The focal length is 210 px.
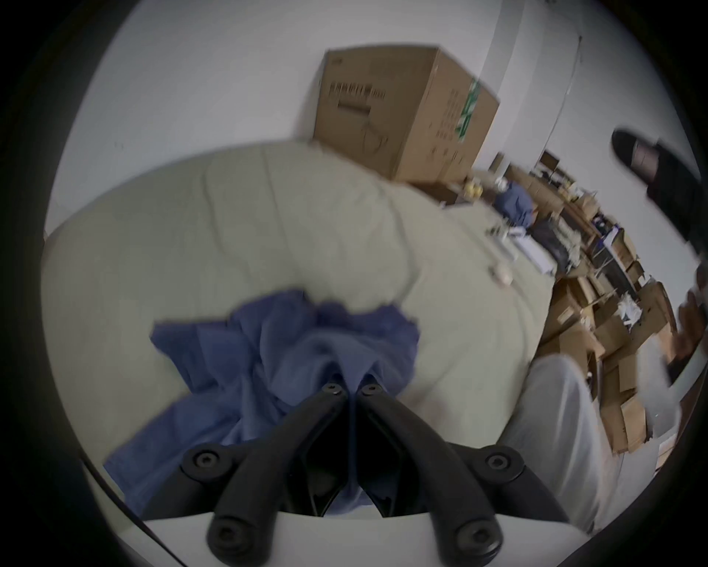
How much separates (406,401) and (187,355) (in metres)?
0.264

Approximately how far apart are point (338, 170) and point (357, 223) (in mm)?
304

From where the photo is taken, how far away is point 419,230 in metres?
0.465

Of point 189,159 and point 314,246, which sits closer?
point 314,246

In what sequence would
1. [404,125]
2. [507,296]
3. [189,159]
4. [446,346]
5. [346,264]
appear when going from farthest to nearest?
[189,159] → [404,125] → [507,296] → [346,264] → [446,346]

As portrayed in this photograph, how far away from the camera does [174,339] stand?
0.185 metres

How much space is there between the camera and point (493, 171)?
63.72 inches

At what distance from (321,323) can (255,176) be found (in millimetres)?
490

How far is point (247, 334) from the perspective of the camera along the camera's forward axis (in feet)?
0.687

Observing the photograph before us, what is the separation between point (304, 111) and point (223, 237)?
34.35 inches

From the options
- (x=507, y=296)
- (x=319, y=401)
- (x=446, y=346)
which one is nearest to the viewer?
(x=319, y=401)

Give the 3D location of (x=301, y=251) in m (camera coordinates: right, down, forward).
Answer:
(-0.090, -0.054, 0.343)

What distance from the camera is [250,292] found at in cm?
27.2

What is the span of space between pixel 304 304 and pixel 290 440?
0.214m

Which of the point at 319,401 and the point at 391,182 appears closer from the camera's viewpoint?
the point at 319,401

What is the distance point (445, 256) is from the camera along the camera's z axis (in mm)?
426

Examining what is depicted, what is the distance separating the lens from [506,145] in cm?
145.9

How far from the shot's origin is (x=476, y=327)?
31.8cm

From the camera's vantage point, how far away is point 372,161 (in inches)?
25.82

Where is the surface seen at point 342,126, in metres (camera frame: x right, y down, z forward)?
(-0.050, -0.641, 0.692)

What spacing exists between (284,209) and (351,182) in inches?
9.79

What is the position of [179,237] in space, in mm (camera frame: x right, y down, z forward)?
(-339, -89, 304)
